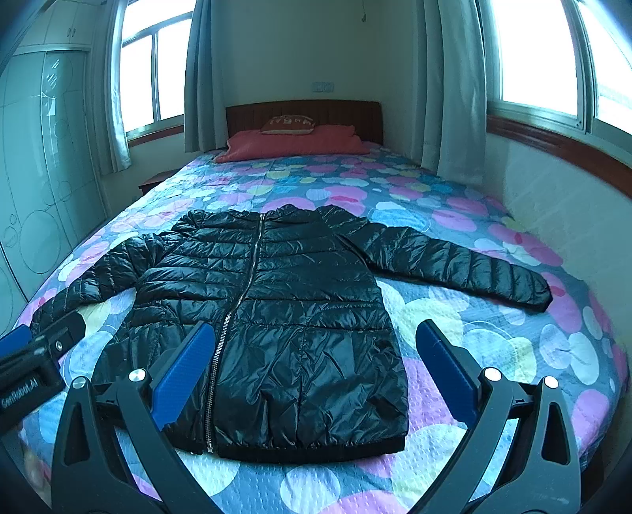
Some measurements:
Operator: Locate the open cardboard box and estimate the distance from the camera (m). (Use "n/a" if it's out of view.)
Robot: n/a
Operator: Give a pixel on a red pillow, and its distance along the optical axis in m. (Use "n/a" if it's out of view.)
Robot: [292, 144], 1.39 m
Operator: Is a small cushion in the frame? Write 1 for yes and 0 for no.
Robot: 1
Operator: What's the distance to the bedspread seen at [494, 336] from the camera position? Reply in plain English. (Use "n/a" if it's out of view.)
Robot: I'd estimate 0.28 m.
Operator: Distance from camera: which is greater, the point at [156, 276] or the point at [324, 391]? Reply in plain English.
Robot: The point at [156, 276], it's more distant.
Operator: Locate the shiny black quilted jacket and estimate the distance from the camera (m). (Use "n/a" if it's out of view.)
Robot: [273, 308], 0.31 m
